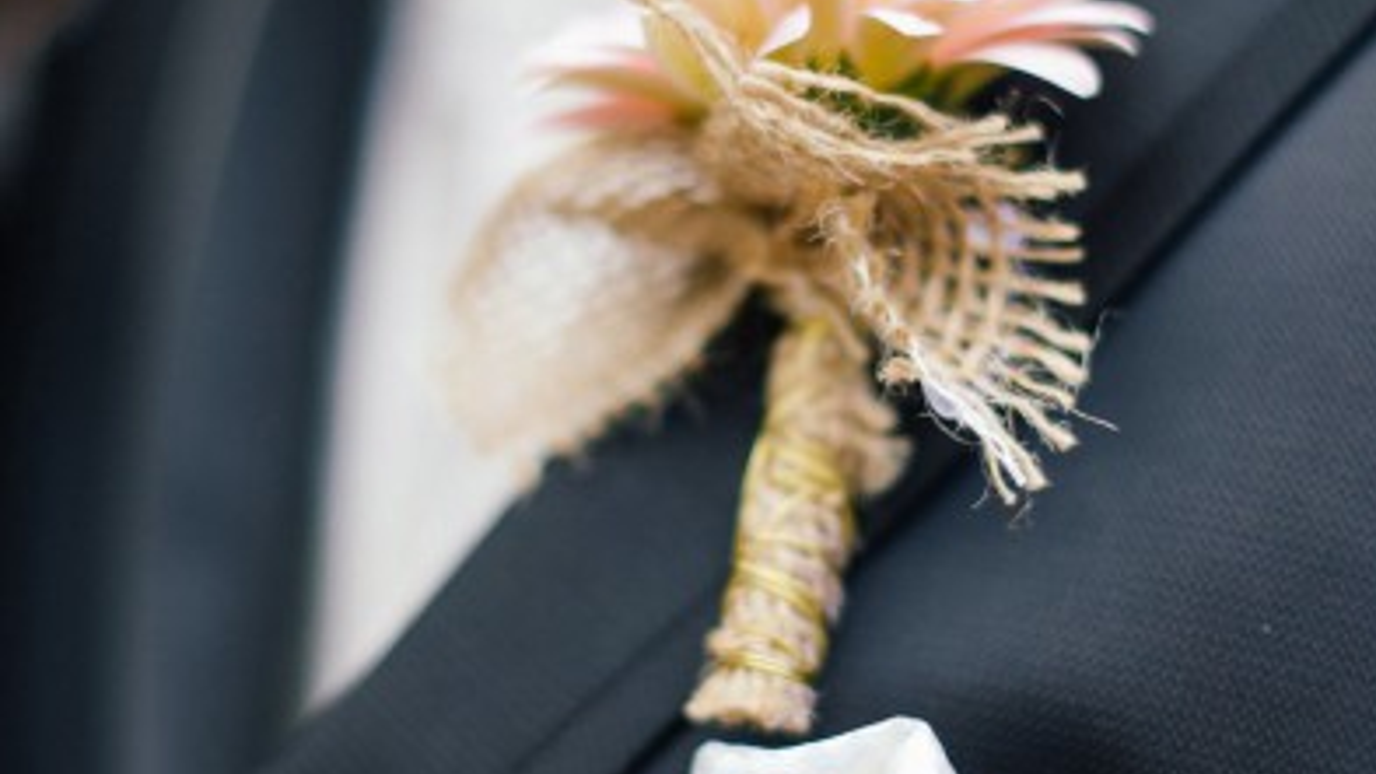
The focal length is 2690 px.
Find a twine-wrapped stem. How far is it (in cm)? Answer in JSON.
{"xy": [796, 530], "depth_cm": 26.2}
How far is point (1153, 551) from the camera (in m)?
0.26
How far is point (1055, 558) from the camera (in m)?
0.26
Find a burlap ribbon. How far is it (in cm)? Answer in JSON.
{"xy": [849, 306], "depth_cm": 26.6}
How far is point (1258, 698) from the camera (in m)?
0.25
